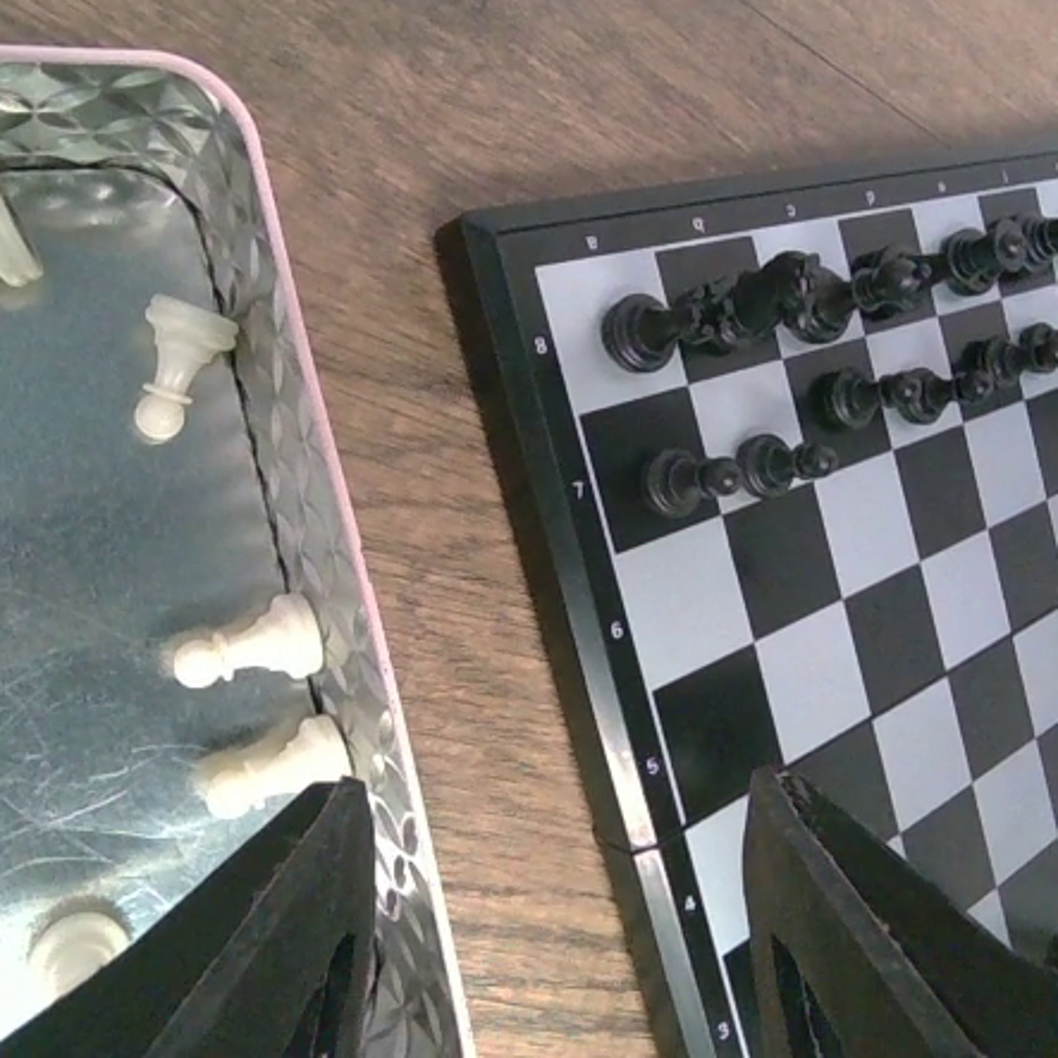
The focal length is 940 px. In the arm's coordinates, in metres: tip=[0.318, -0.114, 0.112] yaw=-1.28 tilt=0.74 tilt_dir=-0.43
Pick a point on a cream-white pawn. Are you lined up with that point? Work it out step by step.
Cream-white pawn: at (278, 765)
Spot straight below the gripper: (329, 732)
Gap right in the image ≈ -0.005 m
Gap up in the image ≈ -0.008 m
Image right, in the arm's axes = (cos(yaw), sin(yaw)) = (cos(-1.28), sin(-1.28)) = (0.287, -0.958)
Image up, in the arm's axes = (-sin(yaw), cos(yaw)) = (0.958, 0.287)
Move = gap right × image right + gap up × image up = -0.005 × (0.287, -0.958) + (-0.008) × (0.958, 0.287) = (-0.009, 0.002) m
Goal = tip + move = (0.318, -0.114) + (-0.009, 0.002) = (0.309, -0.112) m
Length of the move = √((-0.009)² + 0.002²) = 0.009 m
Lined up (within 0.02 m)? 0.009 < 0.02, so yes
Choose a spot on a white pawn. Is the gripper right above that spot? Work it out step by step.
White pawn: at (194, 335)
Spot straight below the gripper: (329, 732)
Gap right in the image ≈ -0.023 m
Gap up in the image ≈ 0.069 m
Image right, in the arm's axes = (cos(yaw), sin(yaw)) = (cos(-1.28), sin(-1.28)) = (0.287, -0.958)
Image up, in the arm's axes = (-sin(yaw), cos(yaw)) = (0.958, 0.287)
Move = gap right × image right + gap up × image up = -0.023 × (0.287, -0.958) + 0.069 × (0.958, 0.287) = (0.060, 0.042) m
Goal = tip + move = (0.318, -0.114) + (0.060, 0.042) = (0.378, -0.072) m
Length of the move = √(0.060² + 0.042²) = 0.073 m
Lined up (within 0.02 m)? 0.073 ≥ 0.02, so no
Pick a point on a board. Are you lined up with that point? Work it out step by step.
Board: at (980, 626)
Spot straight below the gripper: (329, 732)
Gap right in the image ≈ 0.191 m
Gap up in the image ≈ 0.012 m
Image right, in the arm's axes = (cos(yaw), sin(yaw)) = (cos(-1.28), sin(-1.28)) = (0.287, -0.958)
Image up, in the arm's axes = (-sin(yaw), cos(yaw)) = (0.958, 0.287)
Move = gap right × image right + gap up × image up = 0.191 × (0.287, -0.958) + 0.012 × (0.958, 0.287) = (0.066, -0.180) m
Goal = tip + move = (0.318, -0.114) + (0.066, -0.180) = (0.384, -0.294) m
Length of the move = √(0.066² + (-0.180)²) = 0.192 m
Lined up (within 0.02 m)? 0.192 ≥ 0.02, so no
